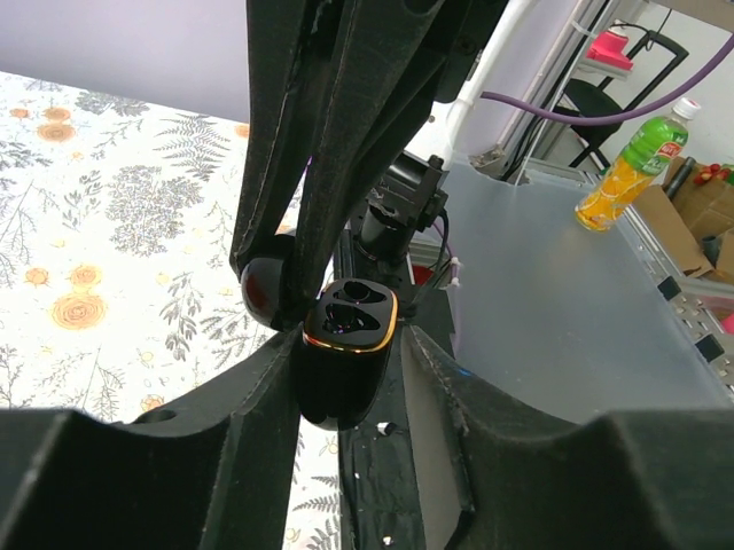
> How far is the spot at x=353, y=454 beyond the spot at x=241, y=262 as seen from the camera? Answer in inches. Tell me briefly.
Around 10.4 in, I think.
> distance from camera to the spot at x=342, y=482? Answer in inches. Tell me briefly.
Somewhere near 14.3 in.
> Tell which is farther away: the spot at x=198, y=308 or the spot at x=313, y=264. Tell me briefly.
The spot at x=198, y=308, by depth.
